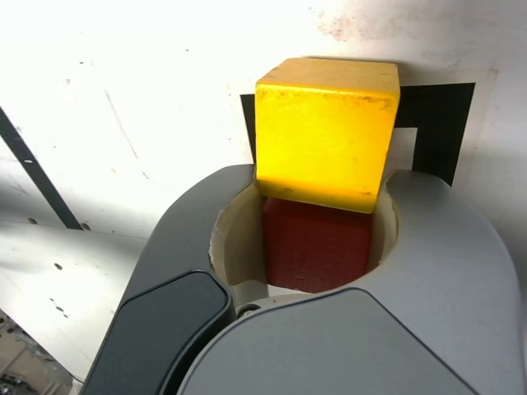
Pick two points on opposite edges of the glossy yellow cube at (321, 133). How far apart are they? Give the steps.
Actual size ≈ 4.0 cm
Edge pixels: (256, 129), (389, 138)
Size in pixels = √((389 − 256)² + (138 − 129)²) = 133 px
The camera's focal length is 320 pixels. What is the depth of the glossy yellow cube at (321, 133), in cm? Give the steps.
Depth = focal length × actual size / size in pixels = 320 × 4.0 / 133 = 9.6 cm
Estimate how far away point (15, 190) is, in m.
0.27
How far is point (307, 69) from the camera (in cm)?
11.0
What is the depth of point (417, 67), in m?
0.12
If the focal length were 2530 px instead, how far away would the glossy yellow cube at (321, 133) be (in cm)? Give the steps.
Depth = focal length × actual size / size in pixels = 2530 × 4.0 / 133 = 76.1 cm
